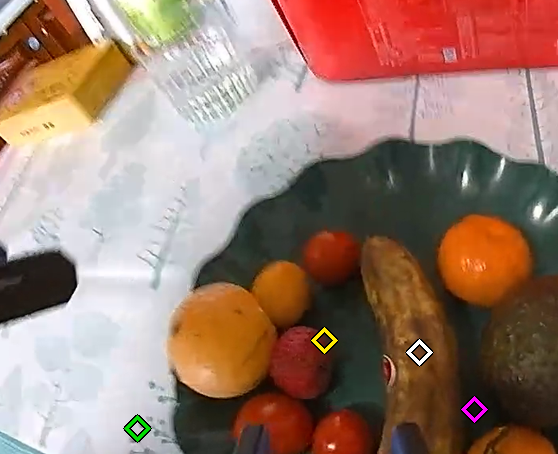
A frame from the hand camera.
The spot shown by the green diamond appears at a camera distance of 27cm.
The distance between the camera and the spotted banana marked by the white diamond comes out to 19cm.
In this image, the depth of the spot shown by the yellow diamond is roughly 22cm.
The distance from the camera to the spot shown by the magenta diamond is 19cm.
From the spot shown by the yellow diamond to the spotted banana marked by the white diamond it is 5cm.
